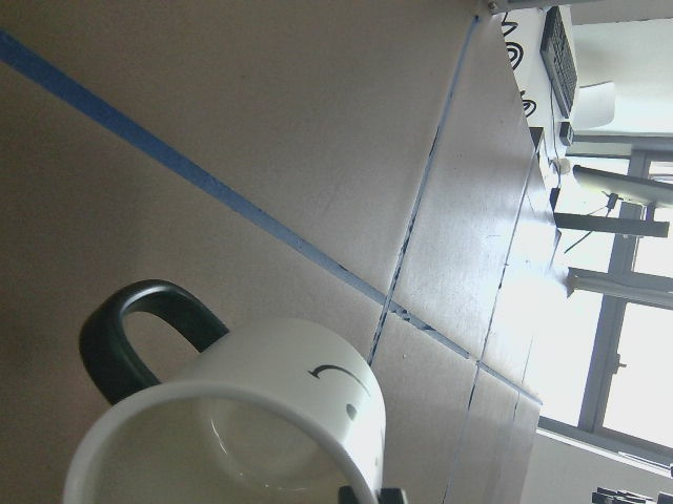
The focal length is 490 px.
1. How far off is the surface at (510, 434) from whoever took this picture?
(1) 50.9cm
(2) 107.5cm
2
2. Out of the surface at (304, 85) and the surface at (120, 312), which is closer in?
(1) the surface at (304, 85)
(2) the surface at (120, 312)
2
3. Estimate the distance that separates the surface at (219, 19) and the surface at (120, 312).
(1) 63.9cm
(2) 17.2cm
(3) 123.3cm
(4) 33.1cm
2
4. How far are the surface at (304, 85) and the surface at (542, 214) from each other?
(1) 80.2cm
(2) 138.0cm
1
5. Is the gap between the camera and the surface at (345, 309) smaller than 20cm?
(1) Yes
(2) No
2
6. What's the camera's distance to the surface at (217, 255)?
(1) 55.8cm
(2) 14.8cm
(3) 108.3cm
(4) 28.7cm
4
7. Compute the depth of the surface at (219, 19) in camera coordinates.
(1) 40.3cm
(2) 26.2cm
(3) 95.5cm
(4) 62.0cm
2
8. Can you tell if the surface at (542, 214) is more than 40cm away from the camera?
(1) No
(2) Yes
2
